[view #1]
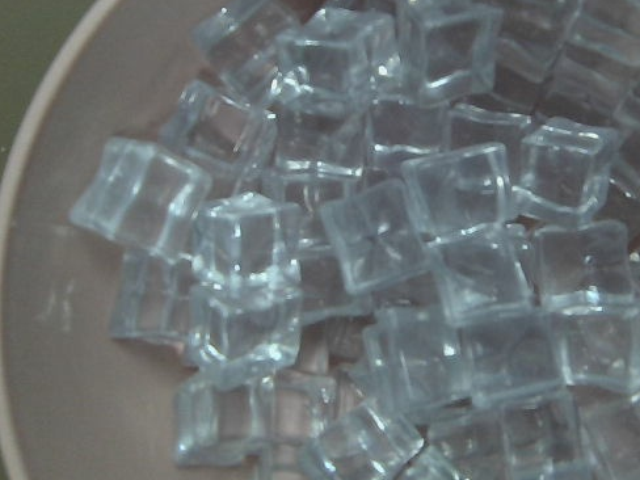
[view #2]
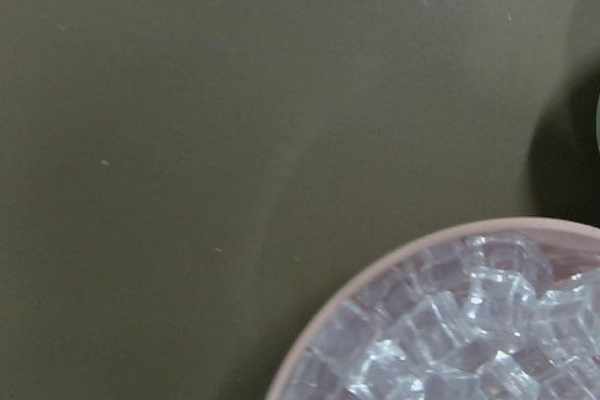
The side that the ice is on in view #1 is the left.
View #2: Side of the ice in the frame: right.
